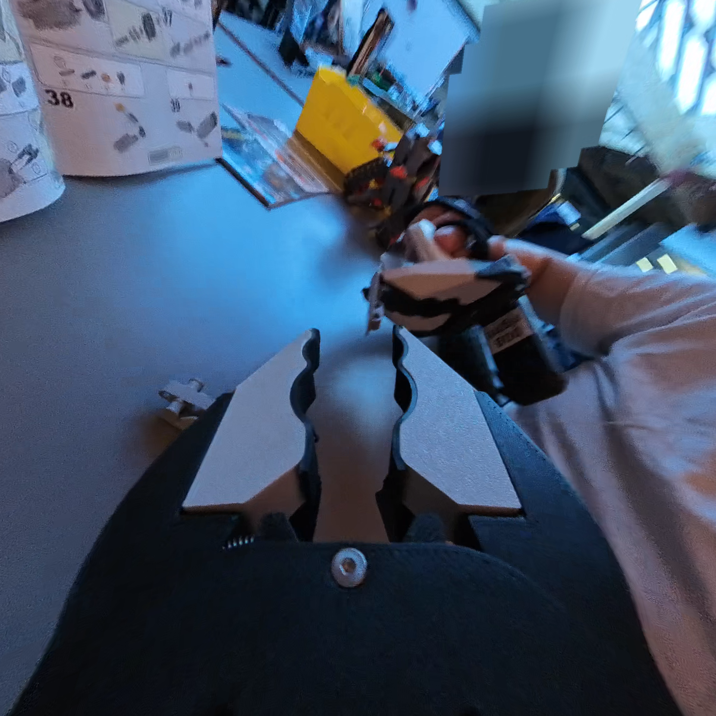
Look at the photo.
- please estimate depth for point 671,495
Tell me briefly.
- The estimated depth of point 671,495 from the camera is 25.0 cm.
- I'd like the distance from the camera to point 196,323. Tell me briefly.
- Seen from the camera, point 196,323 lies at a depth of 20.7 cm.
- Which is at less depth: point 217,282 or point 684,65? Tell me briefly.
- Checking point 217,282 against point 684,65, the one with less depth is point 217,282.
